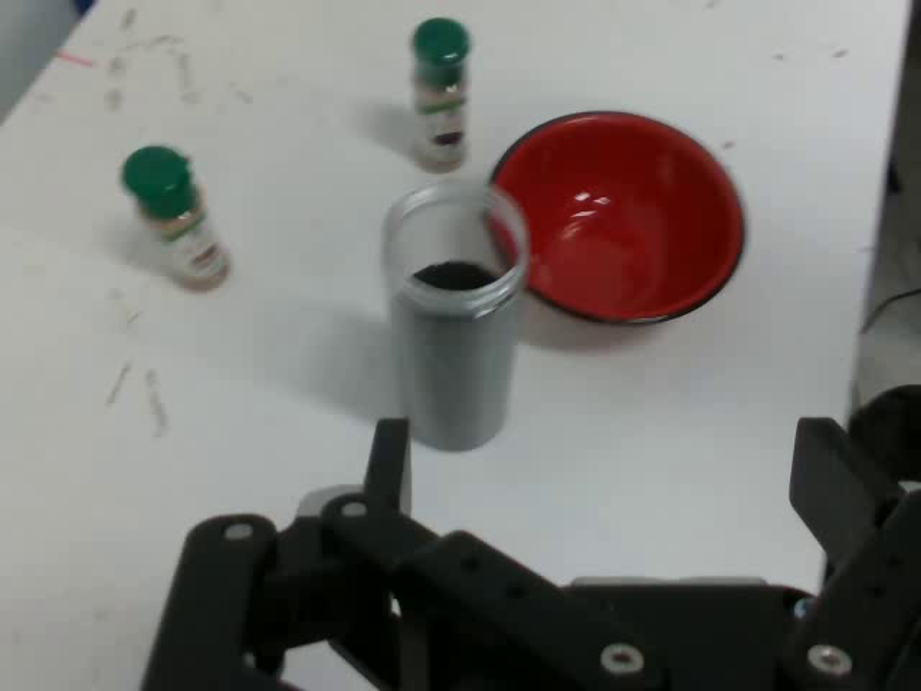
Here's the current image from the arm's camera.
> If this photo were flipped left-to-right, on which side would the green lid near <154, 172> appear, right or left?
right
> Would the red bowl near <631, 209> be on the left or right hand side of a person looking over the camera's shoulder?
right
